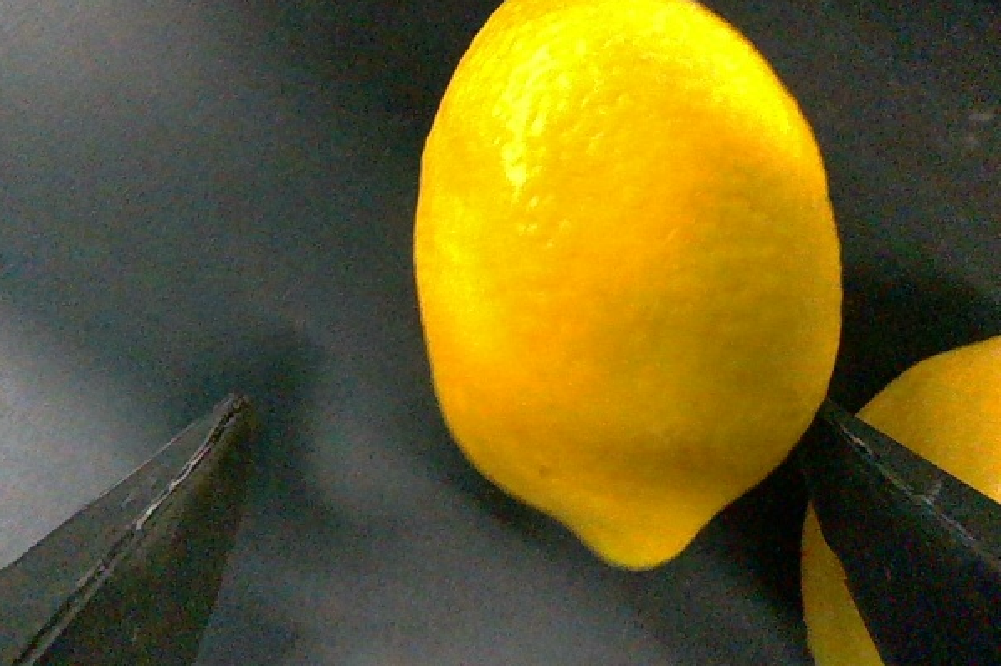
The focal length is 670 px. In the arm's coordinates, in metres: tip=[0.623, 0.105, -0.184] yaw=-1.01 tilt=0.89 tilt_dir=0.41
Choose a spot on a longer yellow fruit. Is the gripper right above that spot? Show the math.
Longer yellow fruit: at (626, 238)
Spot straight below the gripper: (518, 421)
Gap right in the image ≈ 0.003 m
Gap up in the image ≈ 0.017 m
Image right, in the arm's axes = (cos(yaw), sin(yaw)) = (cos(-1.01), sin(-1.01)) = (0.532, -0.847)
Image up, in the arm's axes = (-sin(yaw), cos(yaw)) = (0.847, 0.532)
Move = gap right × image right + gap up × image up = 0.003 × (0.532, -0.847) + 0.017 × (0.847, 0.532) = (0.016, 0.007) m
New position = tip + move = (0.623, 0.105) + (0.016, 0.007) = (0.639, 0.112) m
Distance to move = √(0.016² + 0.007²) = 0.017 m
Lined up (within 0.02 m)? 0.017 < 0.02, so yes
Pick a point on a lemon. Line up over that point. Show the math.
Lemon: at (939, 410)
Spot straight below the gripper: (518, 421)
Gap right in the image ≈ 0.066 m
Gap up in the image ≈ 0.003 m
Image right, in the arm's axes = (cos(yaw), sin(yaw)) = (cos(-1.01), sin(-1.01)) = (0.532, -0.847)
Image up, in the arm's axes = (-sin(yaw), cos(yaw)) = (0.847, 0.532)
Move = gap right × image right + gap up × image up = 0.066 × (0.532, -0.847) + 0.003 × (0.847, 0.532) = (0.038, -0.054) m
New position = tip + move = (0.623, 0.105) + (0.038, -0.054) = (0.661, 0.051) m
Distance to move = √(0.038² + (-0.054)²) = 0.066 m
Already lined up (within 0.02 m)? 0.066 ≥ 0.02, so no
